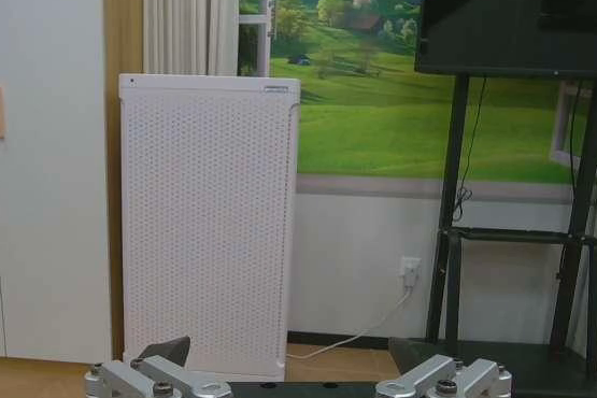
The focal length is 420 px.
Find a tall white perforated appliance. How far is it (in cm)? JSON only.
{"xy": [208, 219], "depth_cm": 135.3}
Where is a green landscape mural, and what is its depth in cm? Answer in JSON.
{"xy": [374, 103], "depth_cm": 174.5}
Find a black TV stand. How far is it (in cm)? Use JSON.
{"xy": [566, 294], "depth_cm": 170.8}
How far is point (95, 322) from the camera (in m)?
1.477
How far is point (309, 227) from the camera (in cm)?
186.3
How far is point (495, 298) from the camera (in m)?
1.850
